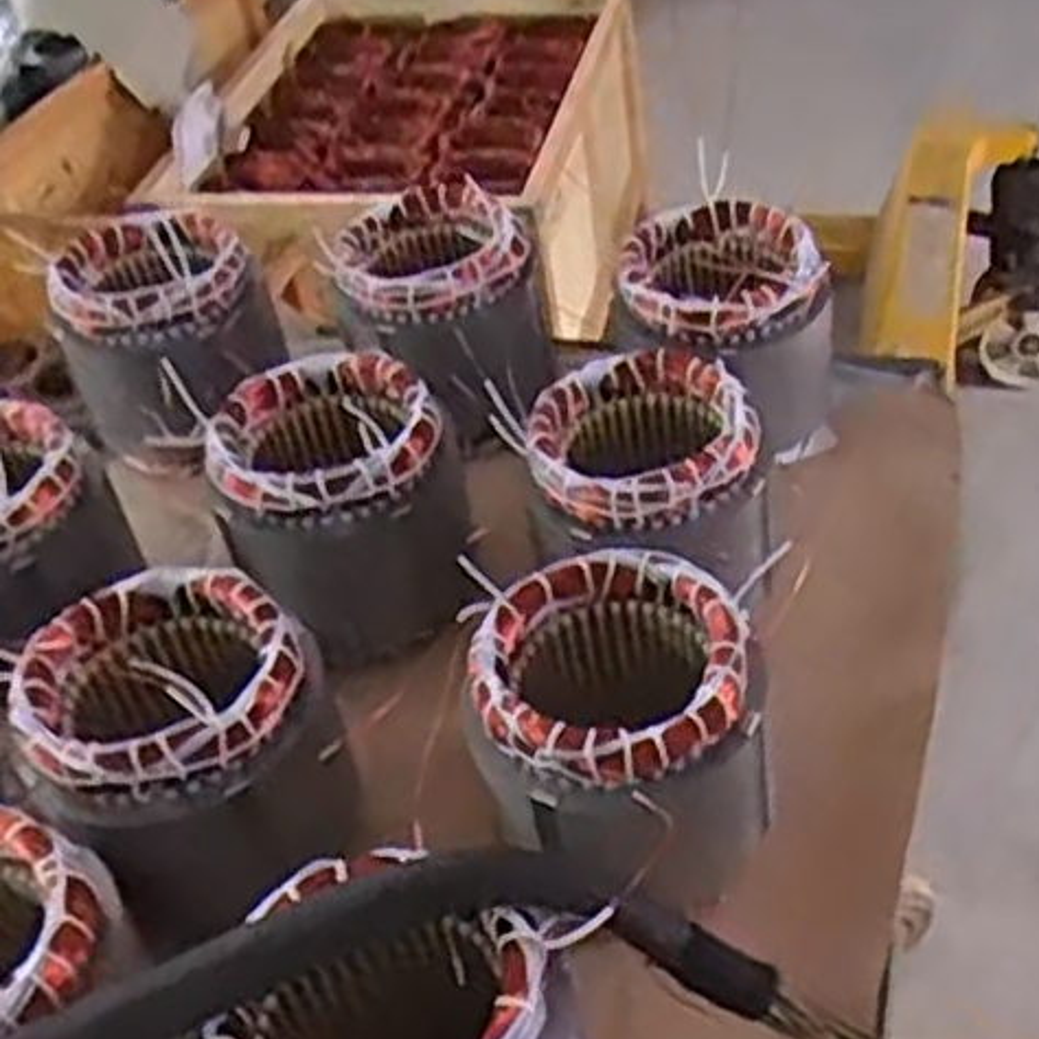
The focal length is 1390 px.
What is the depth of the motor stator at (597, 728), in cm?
74.4
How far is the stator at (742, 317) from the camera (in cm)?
101.7
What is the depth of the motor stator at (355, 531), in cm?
92.8
